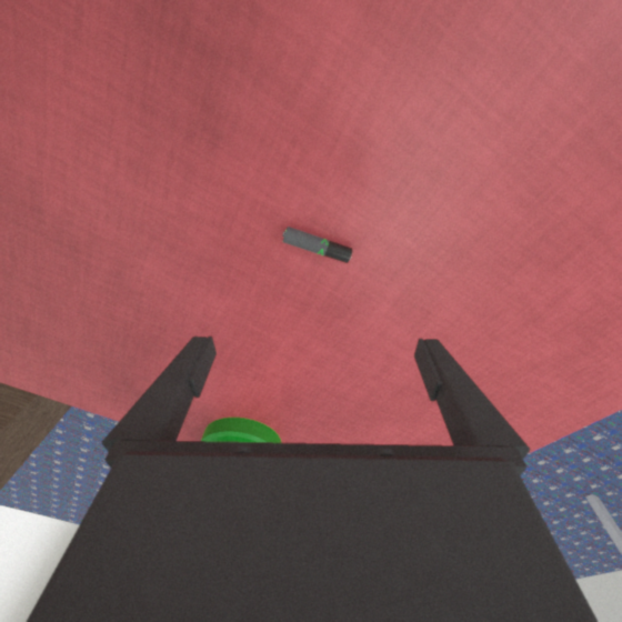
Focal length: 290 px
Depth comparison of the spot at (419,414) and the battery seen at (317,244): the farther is the spot at (419,414).
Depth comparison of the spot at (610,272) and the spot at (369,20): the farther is the spot at (610,272).
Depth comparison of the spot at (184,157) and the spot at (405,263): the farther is the spot at (405,263).
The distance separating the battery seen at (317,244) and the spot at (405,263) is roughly 6.2 cm.
